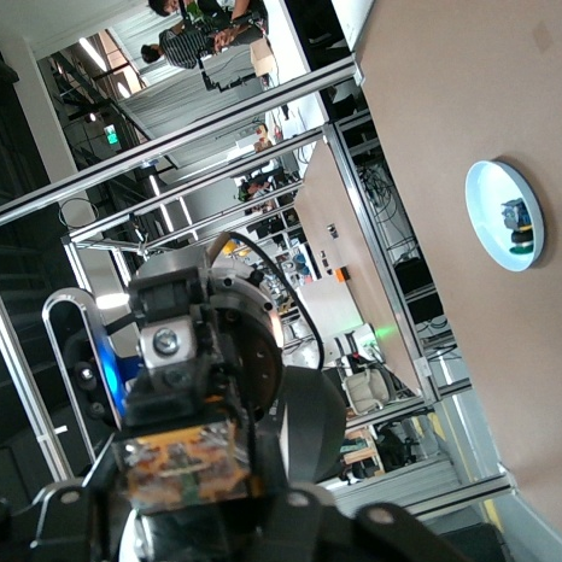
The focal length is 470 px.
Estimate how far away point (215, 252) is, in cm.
31.5
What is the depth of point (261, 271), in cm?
33.4
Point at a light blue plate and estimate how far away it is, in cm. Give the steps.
Pixel: (495, 183)
Endpoints: (479, 161), (530, 265)
Span in the image = √((530 - 479)² + (265 - 161)²) = 116 px
Actual span ≈ 18.0 cm
Distance from the camera = focal length × actual span / span in the image = 470 × 18.0 / 116 = 72.9 cm
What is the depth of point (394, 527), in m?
0.103
